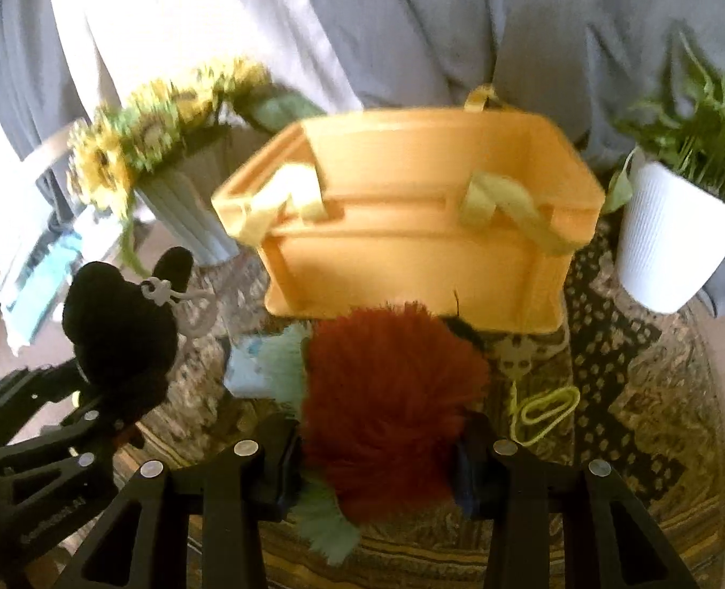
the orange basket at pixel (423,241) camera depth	23 cm.
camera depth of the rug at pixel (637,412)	19 cm.
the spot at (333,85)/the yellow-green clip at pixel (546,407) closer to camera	The yellow-green clip at pixel (546,407).
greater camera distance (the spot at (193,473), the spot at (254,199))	The spot at (254,199).
